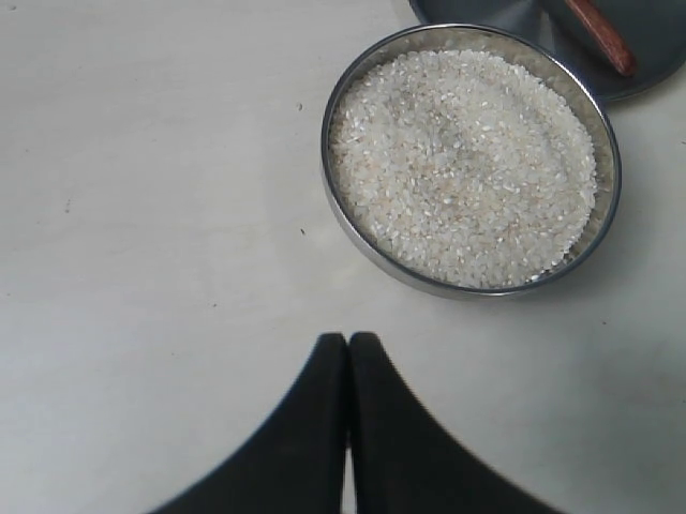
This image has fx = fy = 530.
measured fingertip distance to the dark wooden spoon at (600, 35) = 31 cm
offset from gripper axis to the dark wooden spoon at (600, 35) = right 16 cm, then up 7 cm
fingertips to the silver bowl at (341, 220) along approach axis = 12 cm
